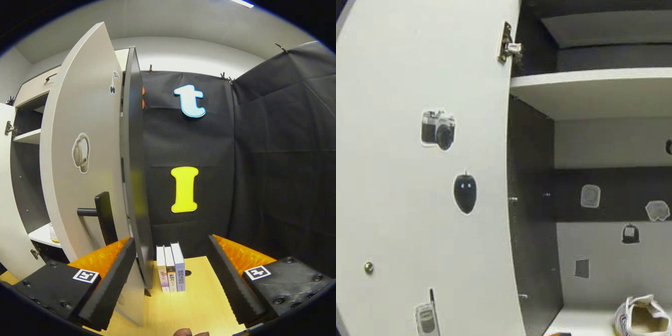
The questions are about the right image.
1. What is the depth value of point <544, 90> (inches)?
Approximately 17.3 inches
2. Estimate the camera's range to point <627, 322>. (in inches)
Approximately 15.5 inches
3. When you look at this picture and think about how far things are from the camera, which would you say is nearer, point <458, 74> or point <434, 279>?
Point <434, 279>
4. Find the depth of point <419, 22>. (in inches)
Approximately 9.4 inches
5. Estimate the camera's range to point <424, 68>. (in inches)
Approximately 10.0 inches
